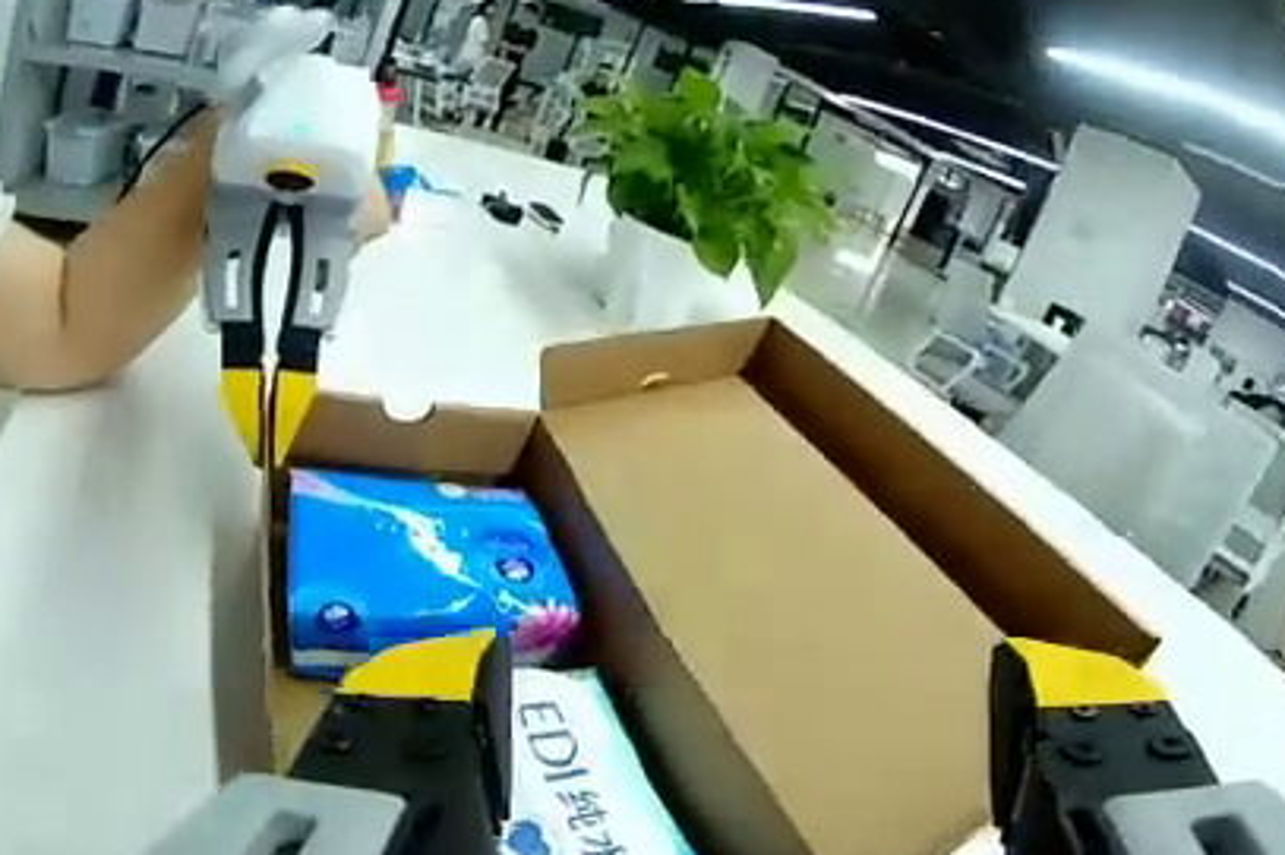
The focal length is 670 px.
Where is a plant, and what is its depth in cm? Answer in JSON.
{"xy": [705, 175], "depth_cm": 77.0}
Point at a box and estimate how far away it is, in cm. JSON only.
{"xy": [794, 667], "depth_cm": 24.0}
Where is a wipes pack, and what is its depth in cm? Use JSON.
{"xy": [396, 556], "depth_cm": 25.6}
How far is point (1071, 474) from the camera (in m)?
1.052
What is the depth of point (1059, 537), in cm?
73.0
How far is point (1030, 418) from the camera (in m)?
1.143
